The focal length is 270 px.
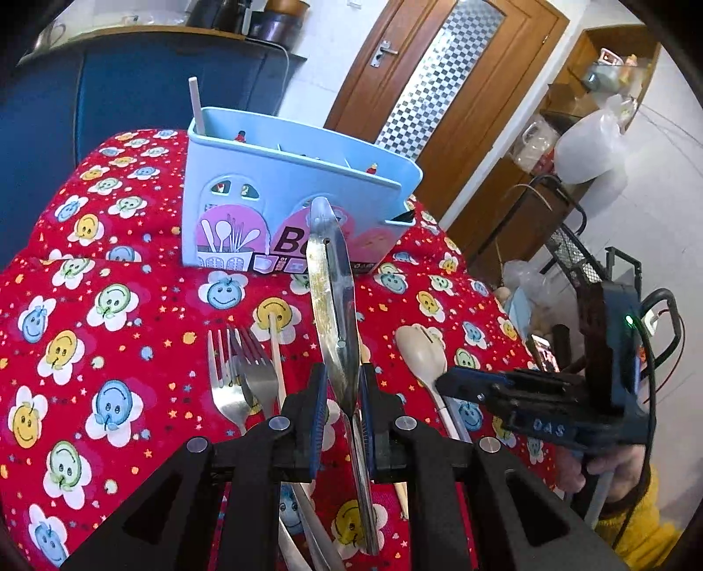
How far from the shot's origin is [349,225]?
0.201 m

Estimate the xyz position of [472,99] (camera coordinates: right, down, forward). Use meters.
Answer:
(0.679, -1.072, 1.031)

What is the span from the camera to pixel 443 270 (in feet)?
1.177

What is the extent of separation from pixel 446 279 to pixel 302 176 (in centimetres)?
23.2

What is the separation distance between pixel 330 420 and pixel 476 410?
0.135m

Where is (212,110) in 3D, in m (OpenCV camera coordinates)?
(-0.094, -0.134, 0.139)

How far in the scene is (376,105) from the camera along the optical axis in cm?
118.4

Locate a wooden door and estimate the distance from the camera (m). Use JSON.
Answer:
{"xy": [422, 75], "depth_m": 1.015}

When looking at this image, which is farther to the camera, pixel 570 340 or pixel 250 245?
pixel 570 340

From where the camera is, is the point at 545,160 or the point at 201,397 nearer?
the point at 201,397

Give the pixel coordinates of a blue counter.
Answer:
[132,88]

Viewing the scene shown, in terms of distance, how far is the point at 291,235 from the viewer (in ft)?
0.621

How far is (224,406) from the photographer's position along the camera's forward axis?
0.446 feet

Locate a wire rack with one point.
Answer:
[571, 251]

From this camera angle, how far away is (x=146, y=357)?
0.421ft

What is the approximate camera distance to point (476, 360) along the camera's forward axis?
24.6 centimetres

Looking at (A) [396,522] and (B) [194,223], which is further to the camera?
(B) [194,223]

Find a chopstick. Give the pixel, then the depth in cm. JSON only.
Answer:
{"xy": [276, 352], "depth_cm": 17.0}

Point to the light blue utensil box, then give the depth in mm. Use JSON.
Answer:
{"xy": [281, 193], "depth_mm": 159}

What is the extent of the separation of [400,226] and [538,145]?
1.235m

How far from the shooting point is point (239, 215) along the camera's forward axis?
161 mm

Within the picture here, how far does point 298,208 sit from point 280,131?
71 millimetres
